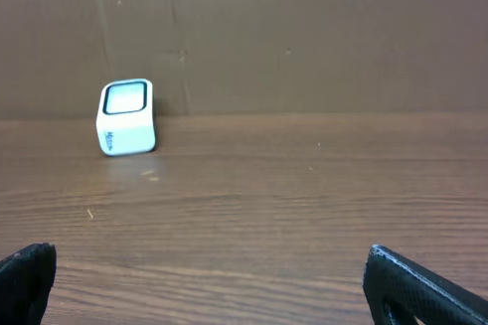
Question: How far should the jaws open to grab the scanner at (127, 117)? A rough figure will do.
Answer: 9 centimeters

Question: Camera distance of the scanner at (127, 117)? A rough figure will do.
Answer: 51 centimeters

